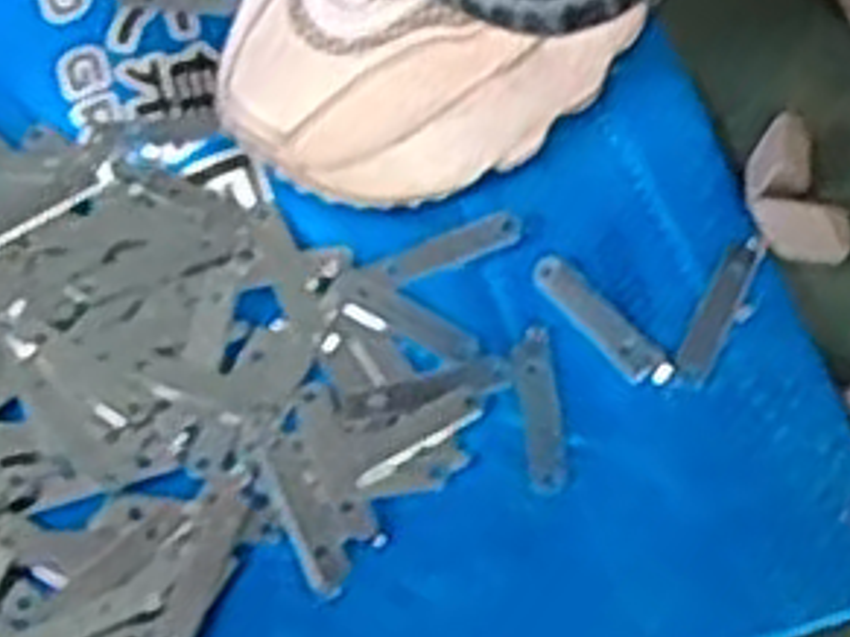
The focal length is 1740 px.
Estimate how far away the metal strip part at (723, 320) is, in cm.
51.0
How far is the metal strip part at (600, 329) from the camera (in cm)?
51.3
